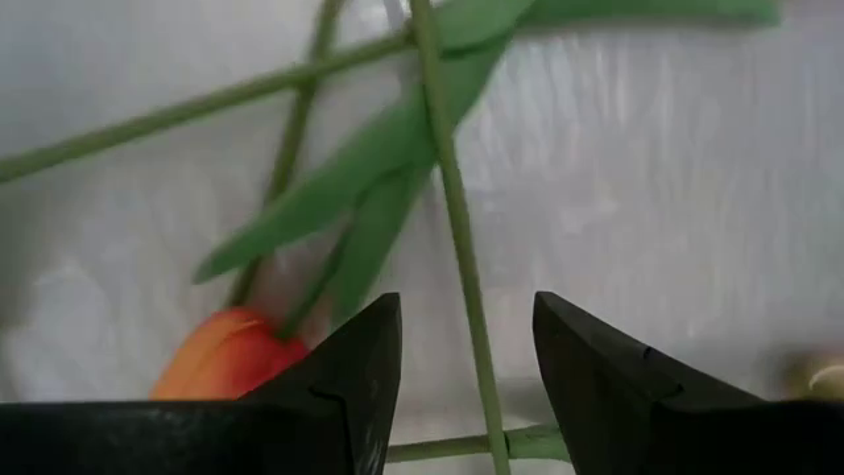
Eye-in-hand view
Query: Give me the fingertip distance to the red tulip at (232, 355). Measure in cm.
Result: 5.8 centimeters
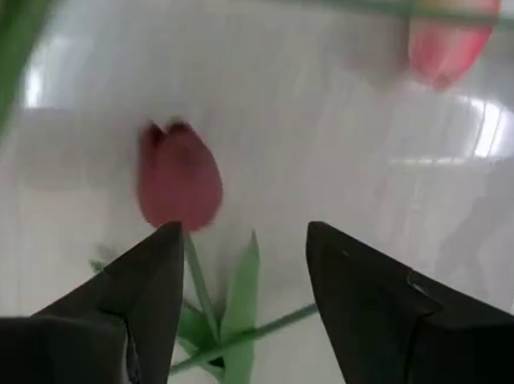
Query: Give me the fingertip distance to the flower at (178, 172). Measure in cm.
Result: 6.0 centimeters
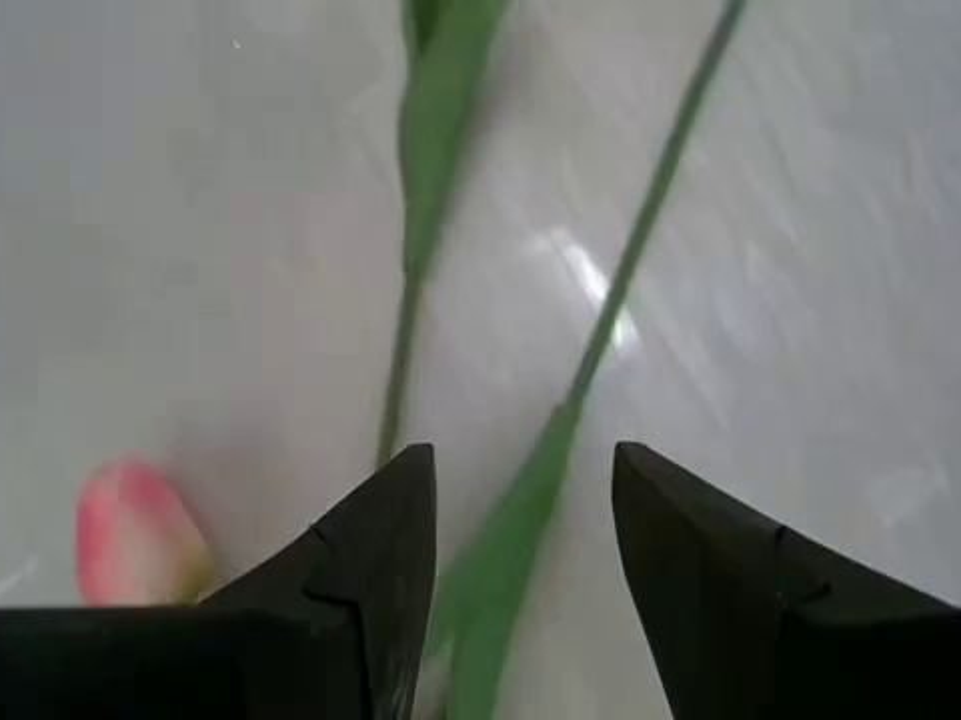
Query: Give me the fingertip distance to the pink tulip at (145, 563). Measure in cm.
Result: 11.4 centimeters
